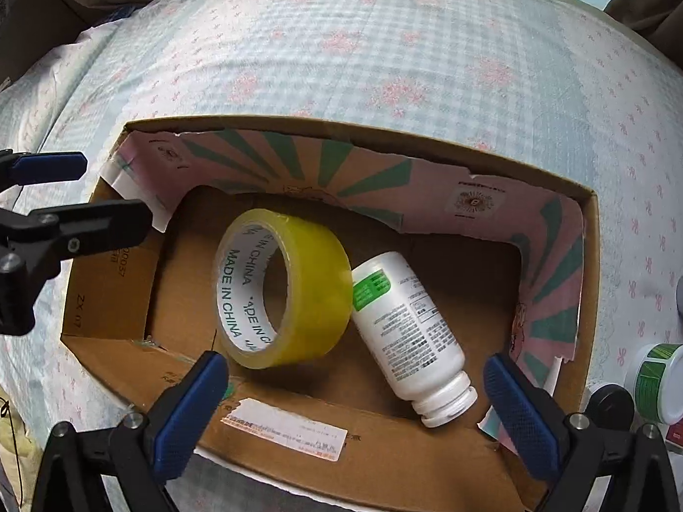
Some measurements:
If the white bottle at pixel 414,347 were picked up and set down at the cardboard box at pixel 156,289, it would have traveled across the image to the left.
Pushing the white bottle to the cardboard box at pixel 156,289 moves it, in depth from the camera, farther
